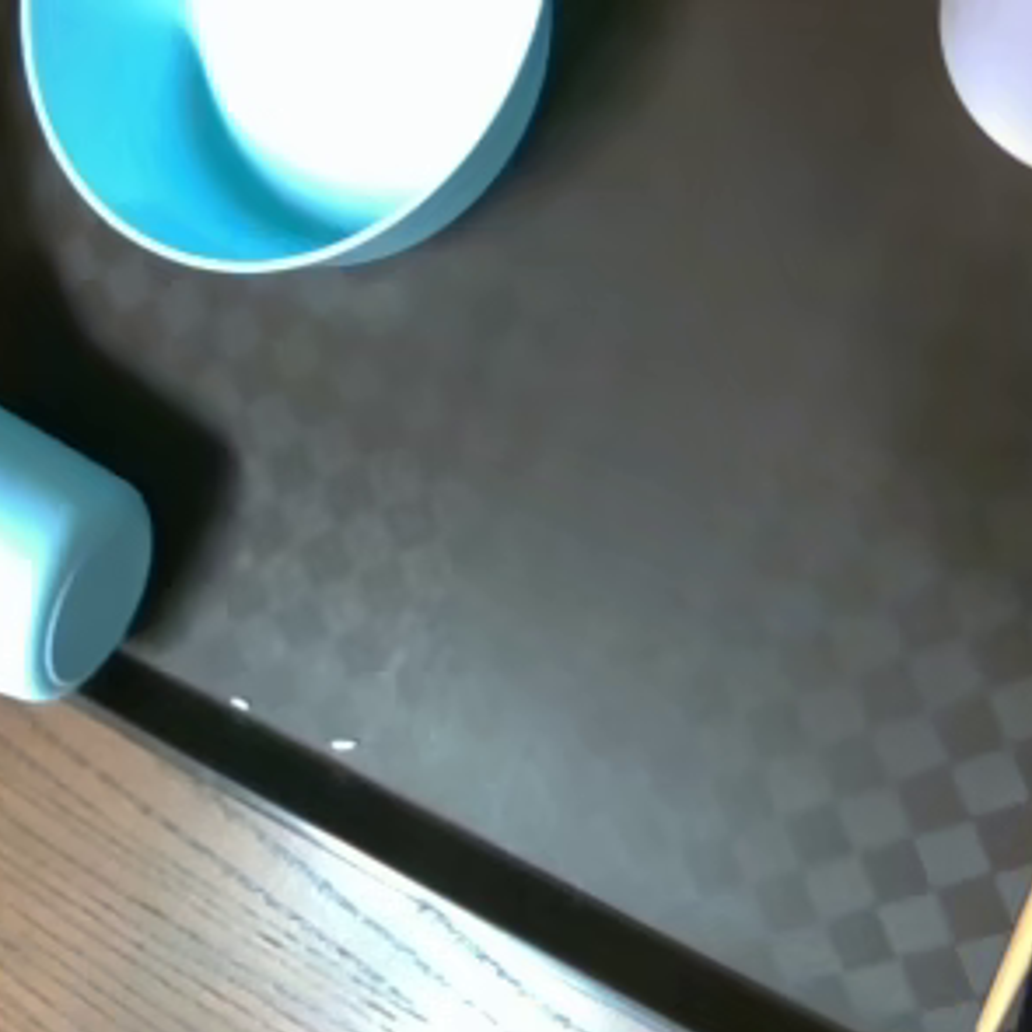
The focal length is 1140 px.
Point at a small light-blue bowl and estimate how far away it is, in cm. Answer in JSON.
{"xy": [285, 134], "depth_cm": 27.7}
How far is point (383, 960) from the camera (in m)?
0.291
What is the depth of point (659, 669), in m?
0.260
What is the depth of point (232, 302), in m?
0.287
